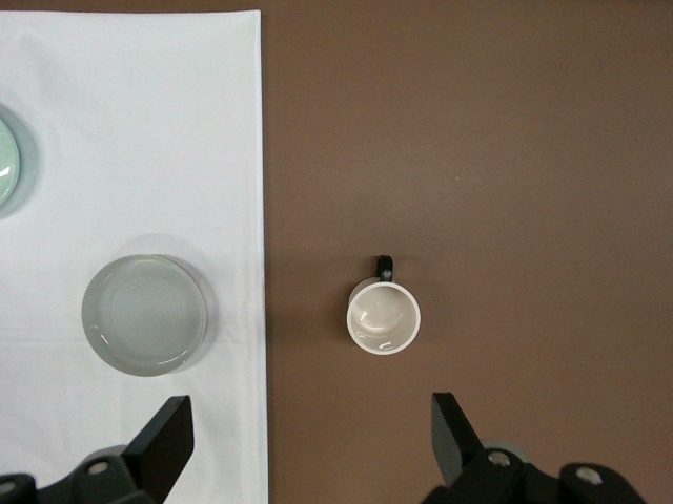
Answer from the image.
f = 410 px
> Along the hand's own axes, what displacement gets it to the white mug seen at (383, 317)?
Right 3.2 inches, down 3.4 inches, forward 17.0 inches.
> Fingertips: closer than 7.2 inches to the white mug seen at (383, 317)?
No.
